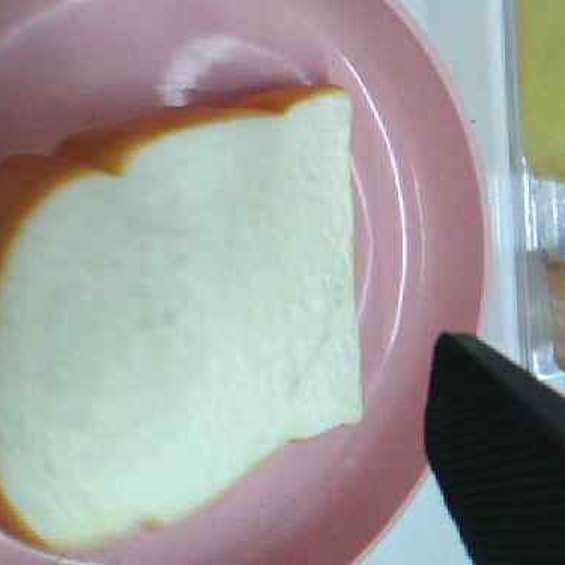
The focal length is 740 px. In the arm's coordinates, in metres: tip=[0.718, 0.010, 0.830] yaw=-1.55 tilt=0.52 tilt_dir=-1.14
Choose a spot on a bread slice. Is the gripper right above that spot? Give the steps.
Bread slice: at (148, 304)
Going straight down, the gripper lands at: (92, 307)
Error right in the picture ≈ 0.014 m
Error up in the picture ≈ -0.001 m
Picture right, in the arm's axes = (cos(yaw), sin(yaw)) = (cos(-1.55), sin(-1.55)) = (0.021, -1.000)
Picture up, in the arm's axes = (-sin(yaw), cos(yaw)) = (1.000, 0.021)
Move = error right * picture right + error up * picture up = 0.014 * (0.021, -1.000) + (-0.001) * (1.000, 0.021) = (-0.001, -0.014) m
Target = tip + move = (0.718, 0.010) + (-0.001, -0.014) = (0.717, -0.004) m
Distance to move = sqrt((-0.001)^2 + (-0.014)^2) = 0.014 m
Lined up (within 0.02 m)? 0.014 < 0.02, so yes
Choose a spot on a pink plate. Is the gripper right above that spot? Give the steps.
Pink plate: at (114, 9)
Going straight down, the gripper lands at: (92, 307)
Error right in the picture ≈ 0.024 m
Error up in the picture ≈ 0.068 m
Picture right, in the arm's axes = (cos(yaw), sin(yaw)) = (cos(-1.55), sin(-1.55)) = (0.021, -1.000)
Picture up, in the arm's axes = (-sin(yaw), cos(yaw)) = (1.000, 0.021)
Move = error right * picture right + error up * picture up = 0.024 * (0.021, -1.000) + 0.068 * (1.000, 0.021) = (0.069, -0.023) m
Target = tip + move = (0.718, 0.010) + (0.069, -0.023) = (0.787, -0.013) m
Distance to move = sqrt(0.069^2 + (-0.023)^2) = 0.073 m
Lined up (within 0.02 m)? 0.073 >= 0.02, so no
